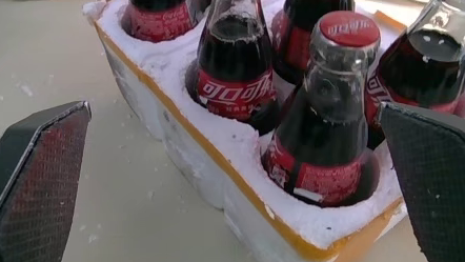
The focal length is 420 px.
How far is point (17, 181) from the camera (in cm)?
6.5
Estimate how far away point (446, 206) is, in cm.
7.4
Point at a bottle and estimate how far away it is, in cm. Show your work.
Location: (314, 158)
Edges: (300, 198), (371, 20)
Size in the image = √((371 - 300)² + (198 - 20)²) = 192 px
Actual size ≈ 9.5 cm
Depth = focal length · actual size / size in the image = 420 · 9.5 / 192 = 20.8 cm
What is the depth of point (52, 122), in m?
0.083
